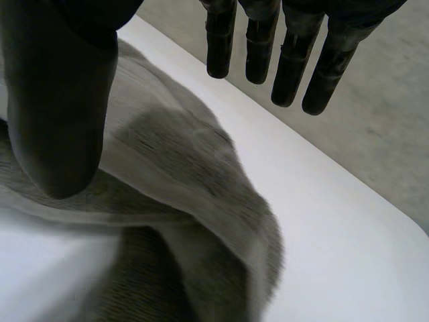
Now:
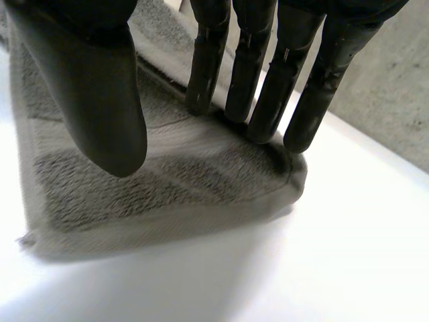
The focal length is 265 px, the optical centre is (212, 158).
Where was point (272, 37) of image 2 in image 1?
[176, 5]
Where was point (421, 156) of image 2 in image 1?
[295, 120]
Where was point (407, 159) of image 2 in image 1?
[285, 122]
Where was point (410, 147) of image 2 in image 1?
[287, 112]
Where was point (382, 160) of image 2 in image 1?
[259, 123]
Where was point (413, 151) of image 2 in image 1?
[289, 116]
